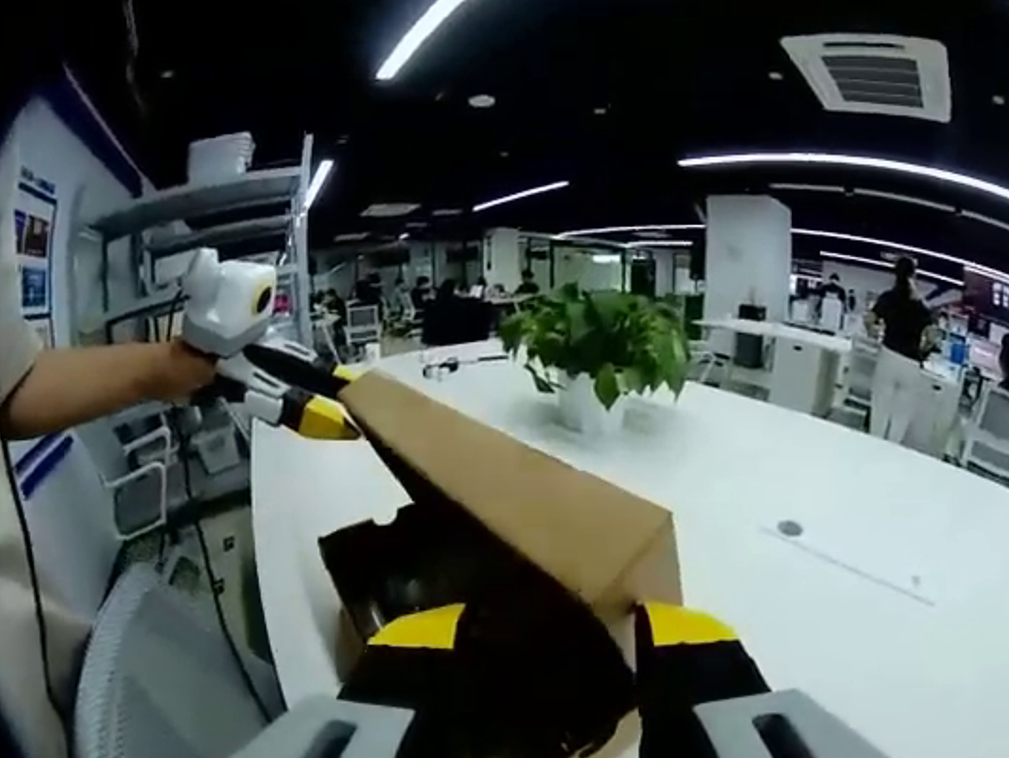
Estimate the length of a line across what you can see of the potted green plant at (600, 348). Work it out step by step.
Physical size: about 23.5 cm
Edge pixels: (567, 285), (625, 394)
Size in pixels = sqrt((625 - 567)^2 + (394 - 285)^2) = 123 px
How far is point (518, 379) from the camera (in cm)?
121.8
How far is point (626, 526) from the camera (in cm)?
12.1
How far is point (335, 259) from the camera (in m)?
5.479
